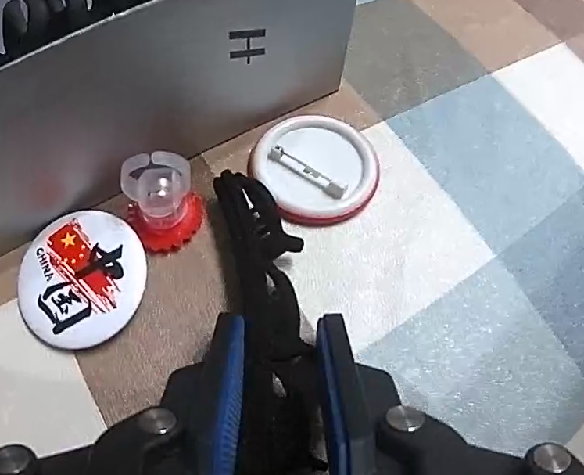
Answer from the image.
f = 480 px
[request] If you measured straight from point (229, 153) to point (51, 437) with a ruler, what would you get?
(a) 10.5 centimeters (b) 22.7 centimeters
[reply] a
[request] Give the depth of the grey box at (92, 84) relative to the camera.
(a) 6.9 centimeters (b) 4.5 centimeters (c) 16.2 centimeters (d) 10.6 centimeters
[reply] d
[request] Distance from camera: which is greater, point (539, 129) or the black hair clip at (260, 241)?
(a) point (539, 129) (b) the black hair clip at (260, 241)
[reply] a
